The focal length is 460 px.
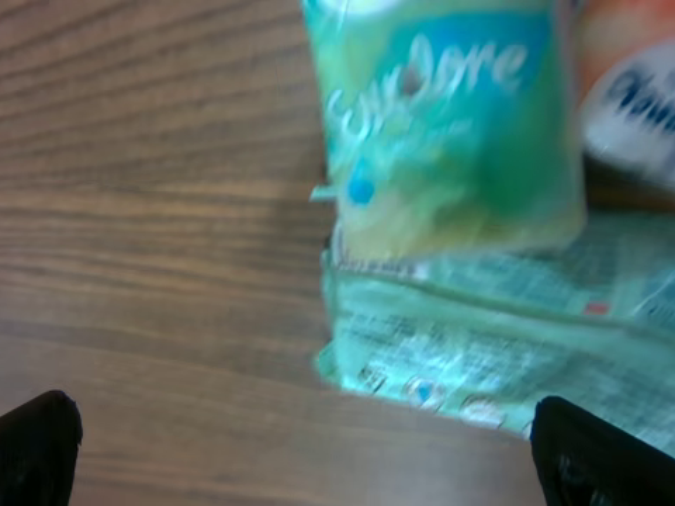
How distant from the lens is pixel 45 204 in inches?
7.49

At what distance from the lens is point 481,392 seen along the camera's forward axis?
0.466 feet

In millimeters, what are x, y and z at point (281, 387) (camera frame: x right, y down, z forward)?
(-25, 59, 199)

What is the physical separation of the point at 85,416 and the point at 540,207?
0.876 ft

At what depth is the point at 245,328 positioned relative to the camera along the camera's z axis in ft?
0.621

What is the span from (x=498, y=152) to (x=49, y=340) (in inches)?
9.46

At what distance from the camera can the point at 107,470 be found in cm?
27.7

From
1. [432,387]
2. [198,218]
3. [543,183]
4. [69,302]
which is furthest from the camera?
[69,302]

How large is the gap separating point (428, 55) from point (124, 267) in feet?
0.512

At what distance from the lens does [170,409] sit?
0.752 ft

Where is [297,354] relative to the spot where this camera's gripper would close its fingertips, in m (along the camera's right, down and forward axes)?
(-0.012, 0.008, 0.093)

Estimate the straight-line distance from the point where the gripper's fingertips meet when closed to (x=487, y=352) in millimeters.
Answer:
64

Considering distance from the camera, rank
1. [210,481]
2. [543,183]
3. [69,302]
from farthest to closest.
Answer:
[210,481] > [69,302] > [543,183]

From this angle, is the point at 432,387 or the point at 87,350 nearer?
the point at 432,387

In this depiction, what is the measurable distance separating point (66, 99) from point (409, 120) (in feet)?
0.442

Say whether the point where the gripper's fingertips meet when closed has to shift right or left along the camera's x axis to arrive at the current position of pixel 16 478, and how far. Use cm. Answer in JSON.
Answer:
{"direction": "left", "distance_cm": 4.8}

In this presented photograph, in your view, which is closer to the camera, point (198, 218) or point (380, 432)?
point (198, 218)

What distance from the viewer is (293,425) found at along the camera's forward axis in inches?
8.17

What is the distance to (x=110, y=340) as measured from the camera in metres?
0.219

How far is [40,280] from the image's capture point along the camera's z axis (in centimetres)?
21.4

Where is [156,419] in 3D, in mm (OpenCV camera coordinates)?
(-96, 88, 237)

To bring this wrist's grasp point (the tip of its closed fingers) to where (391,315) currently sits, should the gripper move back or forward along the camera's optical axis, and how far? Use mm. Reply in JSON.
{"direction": "forward", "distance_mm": 46}

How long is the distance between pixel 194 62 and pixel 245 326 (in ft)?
0.337

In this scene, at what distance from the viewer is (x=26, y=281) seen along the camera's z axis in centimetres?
21.8

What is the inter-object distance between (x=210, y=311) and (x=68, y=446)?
0.342ft

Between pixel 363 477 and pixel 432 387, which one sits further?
pixel 363 477

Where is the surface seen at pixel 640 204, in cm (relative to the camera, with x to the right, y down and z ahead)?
(7.6, -1.2, 11.8)
